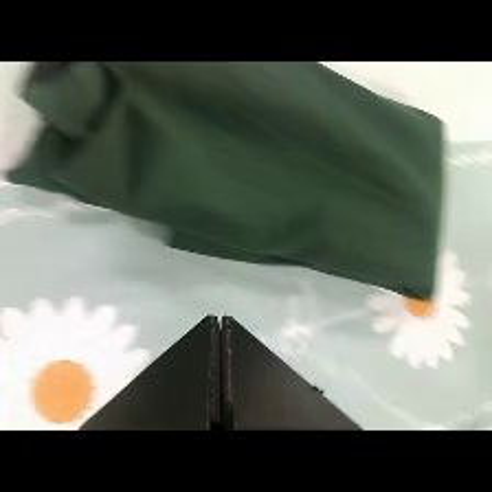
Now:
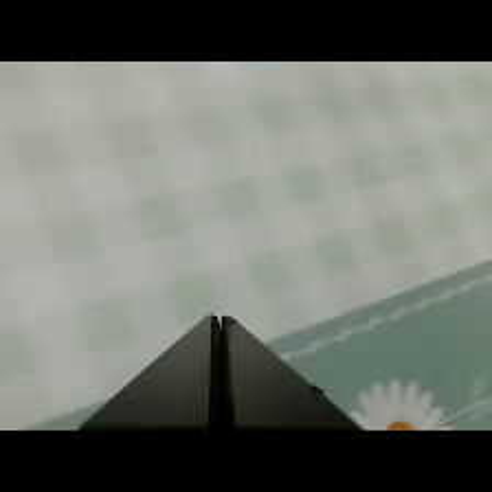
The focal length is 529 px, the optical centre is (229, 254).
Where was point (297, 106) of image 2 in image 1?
out of view
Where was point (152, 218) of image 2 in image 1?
out of view
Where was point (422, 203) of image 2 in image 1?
out of view
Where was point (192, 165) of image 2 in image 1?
out of view
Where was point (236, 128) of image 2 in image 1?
out of view
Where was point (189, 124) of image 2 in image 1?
out of view
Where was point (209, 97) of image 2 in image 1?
out of view
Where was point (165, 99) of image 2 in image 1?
out of view
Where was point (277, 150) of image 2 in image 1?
out of view
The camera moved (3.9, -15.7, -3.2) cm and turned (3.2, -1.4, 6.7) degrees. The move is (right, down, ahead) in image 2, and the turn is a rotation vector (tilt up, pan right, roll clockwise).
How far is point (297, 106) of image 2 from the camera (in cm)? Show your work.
Same point in image 1: out of view, so can't triangulate
Estimated depth: about 56.9 cm
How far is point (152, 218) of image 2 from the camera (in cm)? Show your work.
Same point in image 1: out of view, so can't triangulate
Estimated depth: about 46.4 cm
